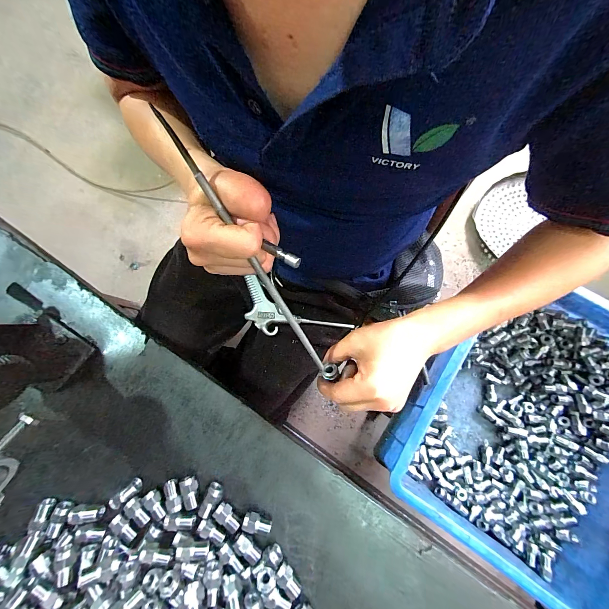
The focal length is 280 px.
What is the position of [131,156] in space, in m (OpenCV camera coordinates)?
(-0.673, -0.576, 1.073)

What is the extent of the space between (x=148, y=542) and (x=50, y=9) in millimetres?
2165

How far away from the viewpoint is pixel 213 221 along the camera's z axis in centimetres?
18.9

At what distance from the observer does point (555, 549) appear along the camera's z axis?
0.404 metres

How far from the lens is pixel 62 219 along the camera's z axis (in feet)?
3.225

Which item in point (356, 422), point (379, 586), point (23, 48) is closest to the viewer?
point (379, 586)

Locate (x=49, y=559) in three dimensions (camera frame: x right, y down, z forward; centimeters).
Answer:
(-24.4, 24.4, 26.4)

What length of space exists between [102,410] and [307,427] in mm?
643

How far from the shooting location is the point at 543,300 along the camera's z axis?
25.5cm

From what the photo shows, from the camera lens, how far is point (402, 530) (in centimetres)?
28.6

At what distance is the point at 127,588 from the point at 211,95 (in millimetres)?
419

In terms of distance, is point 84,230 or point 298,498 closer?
point 298,498

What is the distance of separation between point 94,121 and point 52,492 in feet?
4.562

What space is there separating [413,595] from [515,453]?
12.84 inches

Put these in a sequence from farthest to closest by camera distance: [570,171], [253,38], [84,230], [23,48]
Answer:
1. [23,48]
2. [84,230]
3. [570,171]
4. [253,38]

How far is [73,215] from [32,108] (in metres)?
0.610

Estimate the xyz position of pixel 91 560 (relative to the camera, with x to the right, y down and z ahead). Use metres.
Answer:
(-0.206, 0.247, 0.266)

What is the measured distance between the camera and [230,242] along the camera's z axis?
18.8 cm

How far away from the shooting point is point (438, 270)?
17.46 inches

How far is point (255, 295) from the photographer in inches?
16.90

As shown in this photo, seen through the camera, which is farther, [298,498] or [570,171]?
[298,498]

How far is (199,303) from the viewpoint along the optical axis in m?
0.399

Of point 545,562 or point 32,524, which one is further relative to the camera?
point 545,562
